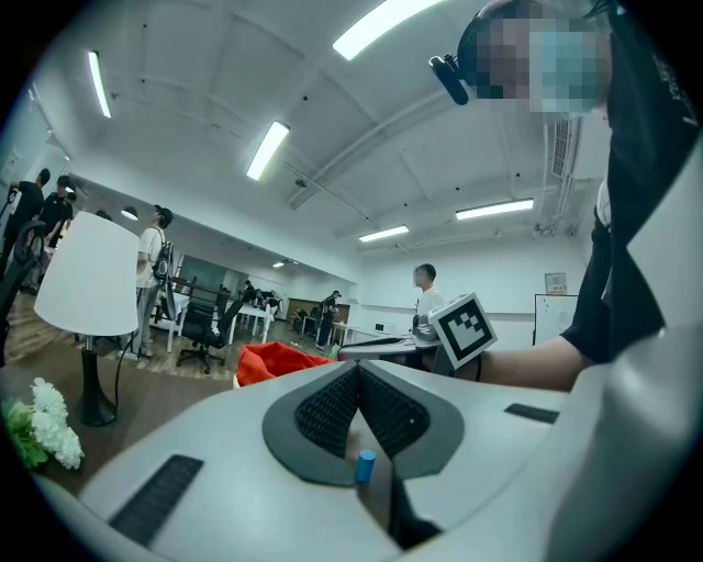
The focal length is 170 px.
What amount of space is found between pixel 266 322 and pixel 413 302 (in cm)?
343.2

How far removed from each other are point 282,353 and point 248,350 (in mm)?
84

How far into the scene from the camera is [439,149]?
6.340ft

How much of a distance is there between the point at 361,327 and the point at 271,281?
333.9 cm

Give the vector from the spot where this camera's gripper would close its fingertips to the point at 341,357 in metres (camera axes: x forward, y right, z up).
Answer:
(0.091, -0.023, -0.047)

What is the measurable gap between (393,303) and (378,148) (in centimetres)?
349.3

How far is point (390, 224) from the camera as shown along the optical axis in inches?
143.17

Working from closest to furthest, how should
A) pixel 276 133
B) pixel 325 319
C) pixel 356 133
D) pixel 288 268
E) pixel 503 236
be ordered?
pixel 276 133
pixel 356 133
pixel 503 236
pixel 325 319
pixel 288 268

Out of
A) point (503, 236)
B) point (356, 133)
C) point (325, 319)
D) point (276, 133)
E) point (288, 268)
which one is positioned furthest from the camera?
point (288, 268)

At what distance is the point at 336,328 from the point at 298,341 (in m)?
1.212

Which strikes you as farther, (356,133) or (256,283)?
(256,283)

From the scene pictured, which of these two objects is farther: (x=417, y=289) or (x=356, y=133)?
(x=417, y=289)

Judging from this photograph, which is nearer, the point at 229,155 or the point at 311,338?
the point at 229,155

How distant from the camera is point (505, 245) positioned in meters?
2.803

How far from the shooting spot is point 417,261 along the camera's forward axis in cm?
417.5

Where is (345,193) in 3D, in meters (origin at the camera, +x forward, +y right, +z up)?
(3.286, -0.160, 1.815)

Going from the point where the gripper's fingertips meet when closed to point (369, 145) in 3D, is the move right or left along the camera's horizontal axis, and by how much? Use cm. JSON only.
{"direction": "right", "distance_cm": 24.6}

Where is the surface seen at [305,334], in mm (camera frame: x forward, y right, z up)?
(5210, -1553, -1825)

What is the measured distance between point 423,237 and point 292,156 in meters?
3.353

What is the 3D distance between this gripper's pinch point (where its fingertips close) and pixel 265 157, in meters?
2.632

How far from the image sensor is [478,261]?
316.2 cm

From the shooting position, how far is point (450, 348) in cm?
15.5

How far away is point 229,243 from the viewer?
450.7 centimetres

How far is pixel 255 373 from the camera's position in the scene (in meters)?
0.177

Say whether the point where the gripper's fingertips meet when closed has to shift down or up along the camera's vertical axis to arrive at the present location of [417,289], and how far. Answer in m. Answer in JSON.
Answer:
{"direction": "down", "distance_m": 0.201}

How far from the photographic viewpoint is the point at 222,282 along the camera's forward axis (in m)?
4.545

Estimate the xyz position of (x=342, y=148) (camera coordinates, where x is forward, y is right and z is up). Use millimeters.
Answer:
(2328, -179, 2162)
